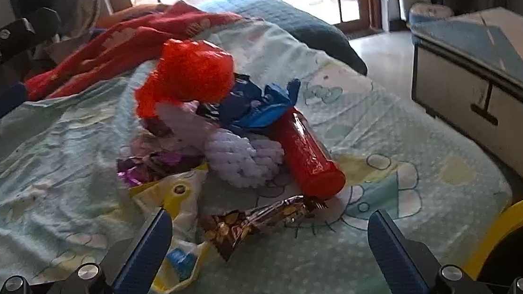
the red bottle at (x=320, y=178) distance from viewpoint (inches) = 7.9
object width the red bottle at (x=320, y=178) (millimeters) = 30
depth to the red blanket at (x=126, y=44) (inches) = 20.7
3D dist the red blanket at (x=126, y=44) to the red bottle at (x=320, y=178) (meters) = 0.517
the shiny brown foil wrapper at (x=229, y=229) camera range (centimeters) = 17.1
